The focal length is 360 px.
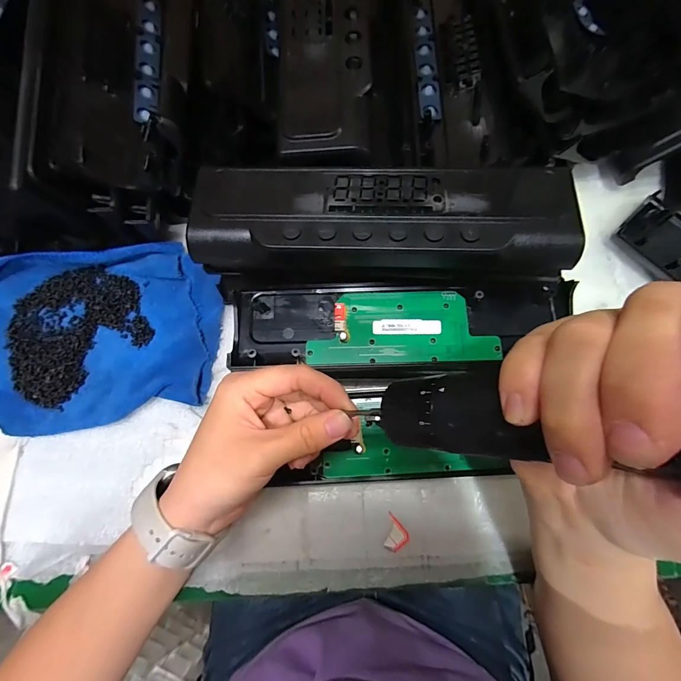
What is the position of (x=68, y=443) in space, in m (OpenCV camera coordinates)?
(-0.220, 0.083, 0.292)

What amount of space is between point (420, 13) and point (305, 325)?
11.81 inches

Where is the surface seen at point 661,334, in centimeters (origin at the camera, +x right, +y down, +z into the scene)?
(8.3, -0.2, 9.4)

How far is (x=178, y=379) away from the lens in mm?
295

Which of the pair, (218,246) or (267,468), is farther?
(218,246)

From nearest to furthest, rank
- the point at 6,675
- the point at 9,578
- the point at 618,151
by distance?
the point at 6,675 → the point at 9,578 → the point at 618,151

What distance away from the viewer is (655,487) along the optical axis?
11.0cm

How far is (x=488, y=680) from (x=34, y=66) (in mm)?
615

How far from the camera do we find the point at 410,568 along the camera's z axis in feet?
0.87

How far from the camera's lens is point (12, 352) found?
298 millimetres

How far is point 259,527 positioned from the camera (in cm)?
27.1

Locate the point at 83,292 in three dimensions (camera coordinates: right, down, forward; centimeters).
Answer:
(-22.7, -4.3, 31.9)

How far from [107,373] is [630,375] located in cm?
33.9

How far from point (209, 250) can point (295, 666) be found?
36.9 cm

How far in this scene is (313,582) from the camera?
10.33 inches

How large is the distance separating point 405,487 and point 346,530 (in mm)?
54

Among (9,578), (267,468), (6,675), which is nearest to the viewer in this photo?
(267,468)

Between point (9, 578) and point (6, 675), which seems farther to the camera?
point (9, 578)

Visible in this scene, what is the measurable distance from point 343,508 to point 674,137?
0.39 metres

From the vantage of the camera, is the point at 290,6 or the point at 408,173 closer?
the point at 408,173

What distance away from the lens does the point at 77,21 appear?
267 mm

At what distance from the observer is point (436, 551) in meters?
0.27

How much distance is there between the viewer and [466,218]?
221mm
